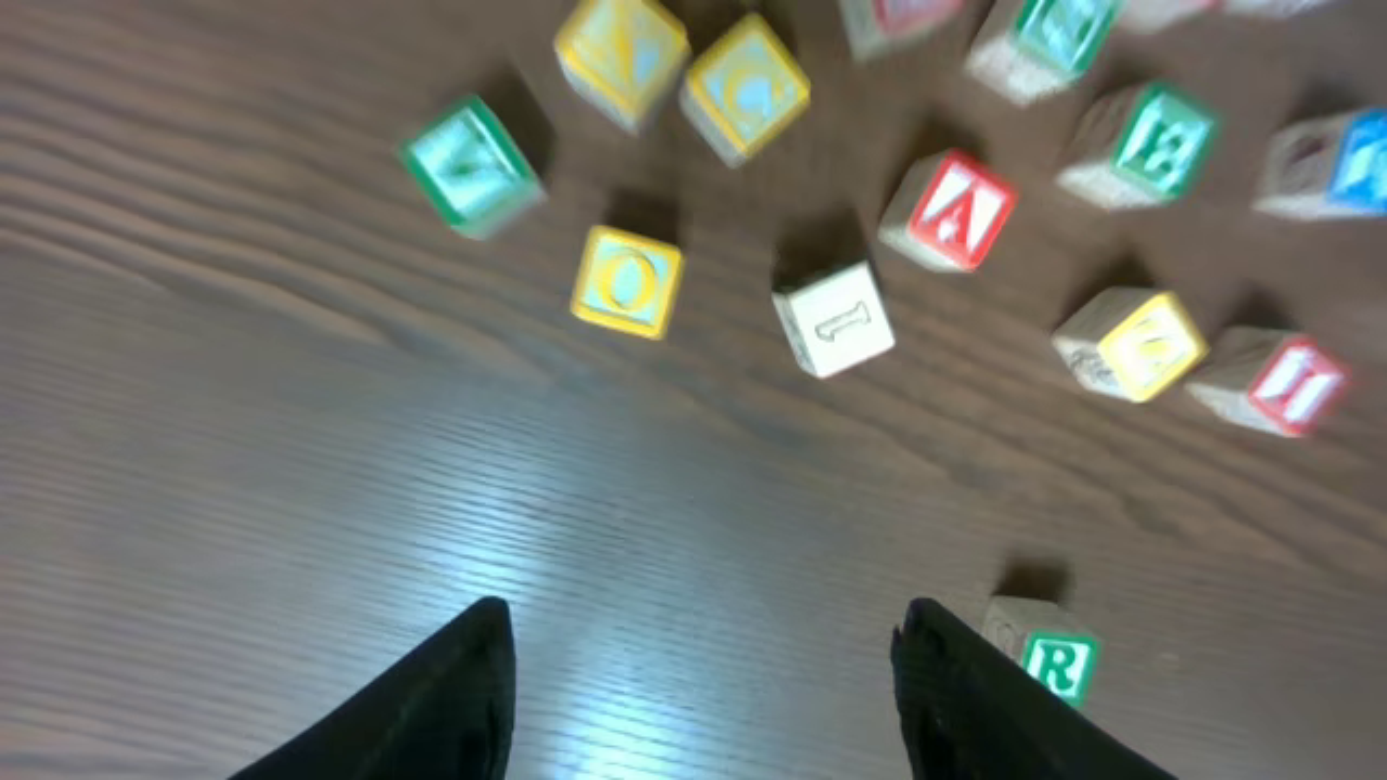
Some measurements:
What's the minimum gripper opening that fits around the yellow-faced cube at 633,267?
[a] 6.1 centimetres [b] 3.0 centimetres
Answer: b
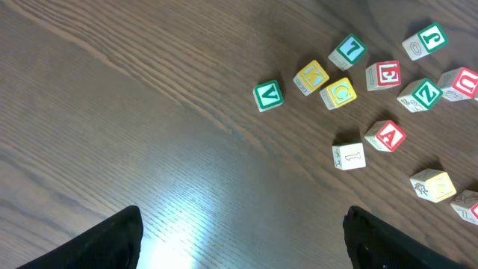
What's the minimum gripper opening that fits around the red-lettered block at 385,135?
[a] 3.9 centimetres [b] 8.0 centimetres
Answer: a
